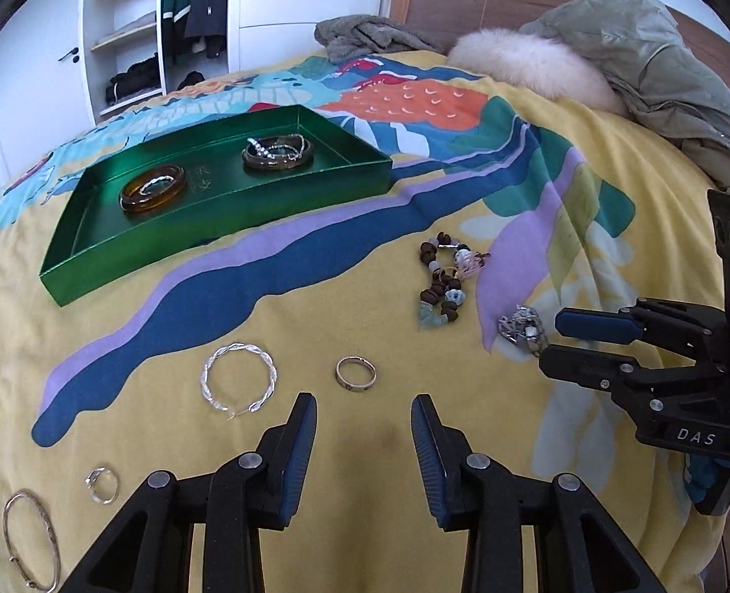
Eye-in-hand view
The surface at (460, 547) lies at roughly 9.6 cm from the camera.
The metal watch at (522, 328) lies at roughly 17.2 cm from the camera.
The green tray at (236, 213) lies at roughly 20.3 cm from the camera.
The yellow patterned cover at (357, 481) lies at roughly 11.6 cm from the camera.
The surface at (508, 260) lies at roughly 21.1 cm from the camera.
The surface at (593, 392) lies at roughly 14.4 cm from the camera.
